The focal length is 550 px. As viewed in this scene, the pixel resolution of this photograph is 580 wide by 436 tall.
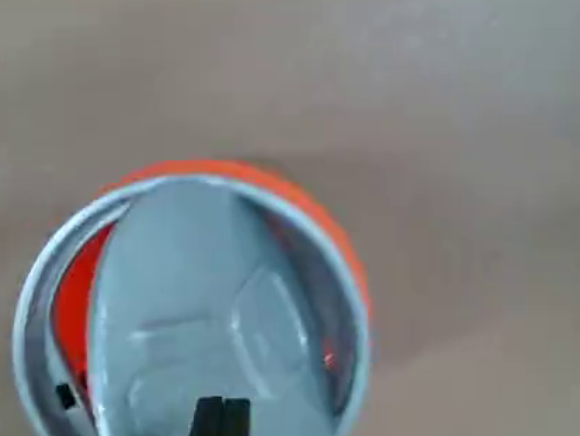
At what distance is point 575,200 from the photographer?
17.86 inches

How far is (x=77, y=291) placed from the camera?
24.1 centimetres

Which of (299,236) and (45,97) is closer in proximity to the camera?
(299,236)

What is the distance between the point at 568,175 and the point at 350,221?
0.588 feet

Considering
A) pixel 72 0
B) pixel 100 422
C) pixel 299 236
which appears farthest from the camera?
pixel 72 0

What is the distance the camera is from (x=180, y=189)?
22.8 cm

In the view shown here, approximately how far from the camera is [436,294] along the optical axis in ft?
1.495

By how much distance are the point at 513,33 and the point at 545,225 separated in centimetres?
15.6

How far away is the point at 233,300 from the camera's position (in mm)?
223

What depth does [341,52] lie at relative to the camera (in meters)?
0.438

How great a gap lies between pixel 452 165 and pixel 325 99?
116mm

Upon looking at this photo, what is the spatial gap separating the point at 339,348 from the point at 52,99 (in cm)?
32.4

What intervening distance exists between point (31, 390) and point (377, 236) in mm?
289

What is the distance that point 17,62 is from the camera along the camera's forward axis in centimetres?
43.1

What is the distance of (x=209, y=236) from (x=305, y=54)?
10.10 inches

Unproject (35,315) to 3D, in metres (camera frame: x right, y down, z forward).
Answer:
(-0.116, 0.044, 0.239)

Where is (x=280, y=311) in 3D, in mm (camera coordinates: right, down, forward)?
(-4, 40, 233)

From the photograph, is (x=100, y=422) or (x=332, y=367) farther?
(x=332, y=367)

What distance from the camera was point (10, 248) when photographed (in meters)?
0.442

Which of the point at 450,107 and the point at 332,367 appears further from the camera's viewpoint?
the point at 450,107

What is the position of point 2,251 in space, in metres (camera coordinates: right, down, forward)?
(-0.242, 0.028, 0.442)

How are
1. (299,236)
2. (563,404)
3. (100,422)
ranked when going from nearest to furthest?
1. (100,422)
2. (299,236)
3. (563,404)

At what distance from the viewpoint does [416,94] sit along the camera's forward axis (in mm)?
443
